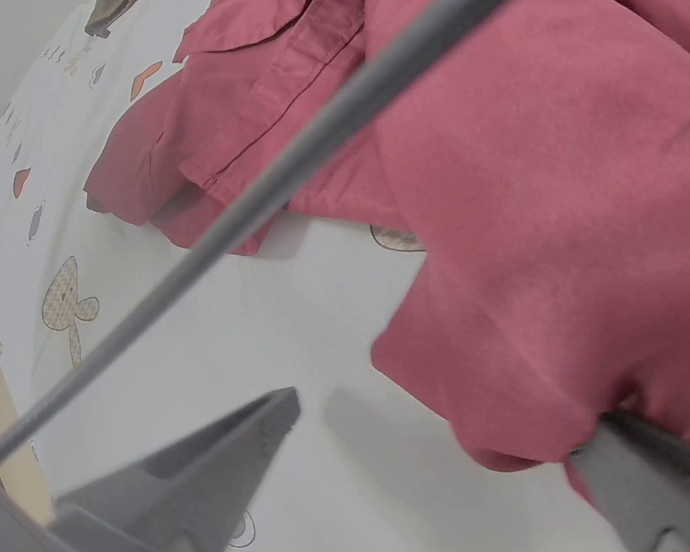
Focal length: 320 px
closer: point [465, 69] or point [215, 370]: point [465, 69]
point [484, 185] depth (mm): 60
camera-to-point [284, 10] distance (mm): 162
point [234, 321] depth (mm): 146
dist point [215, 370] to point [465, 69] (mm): 152
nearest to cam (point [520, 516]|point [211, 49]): point [520, 516]
